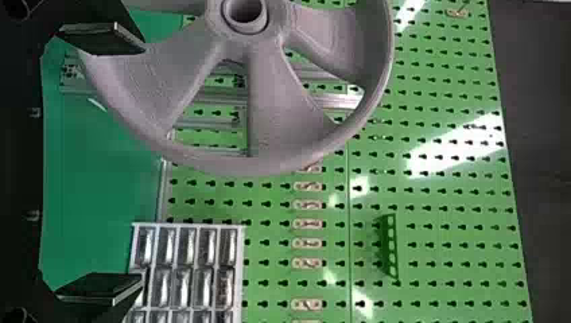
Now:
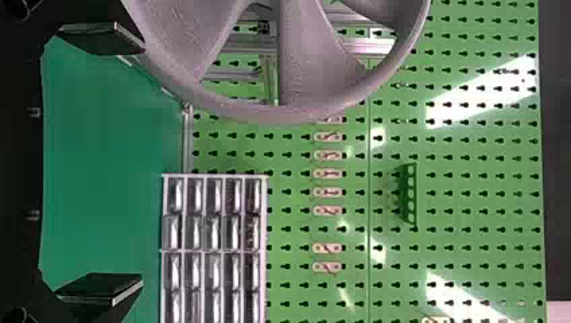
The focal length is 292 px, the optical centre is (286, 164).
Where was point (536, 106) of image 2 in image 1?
[505, 160]
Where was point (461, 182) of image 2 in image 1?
[441, 233]
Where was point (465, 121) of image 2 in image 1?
[441, 173]
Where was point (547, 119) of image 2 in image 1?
[516, 172]
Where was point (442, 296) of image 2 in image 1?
out of view
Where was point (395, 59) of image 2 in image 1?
[362, 112]
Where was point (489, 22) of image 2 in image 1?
[455, 82]
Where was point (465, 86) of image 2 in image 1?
[438, 140]
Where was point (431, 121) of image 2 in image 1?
[408, 172]
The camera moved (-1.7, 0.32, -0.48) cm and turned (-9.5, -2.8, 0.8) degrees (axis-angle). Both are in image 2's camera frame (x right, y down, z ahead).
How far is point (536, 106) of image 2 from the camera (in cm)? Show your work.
Same point in image 1: (505, 160)
Lens distortion: small
Corrected for the turn = (505, 160) rotated by (9.5, 2.8, -0.8) degrees = (532, 106)
Disparity in x = 532 - 536 = -4 px, too small to triangulate
Estimated depth ≈ 82.7 cm
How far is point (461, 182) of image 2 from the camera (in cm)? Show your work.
Same point in image 1: (441, 233)
Lens distortion: small
Corrected for the turn = (441, 233) rotated by (9.5, 2.8, -0.8) degrees = (456, 182)
Disparity in x = 456 - 461 = -5 px, too small to triangulate
Estimated depth ≈ 80.9 cm
